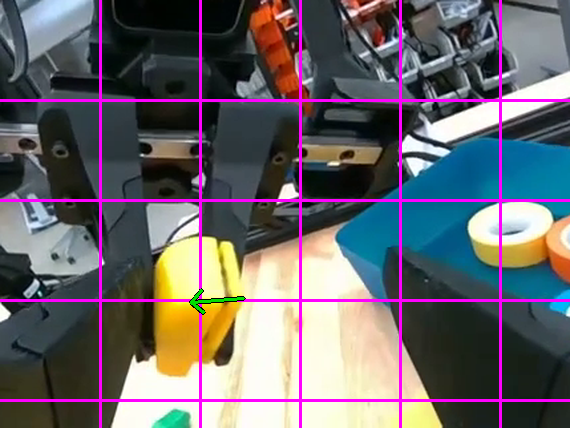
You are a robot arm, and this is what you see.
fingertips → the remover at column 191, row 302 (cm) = 2.3
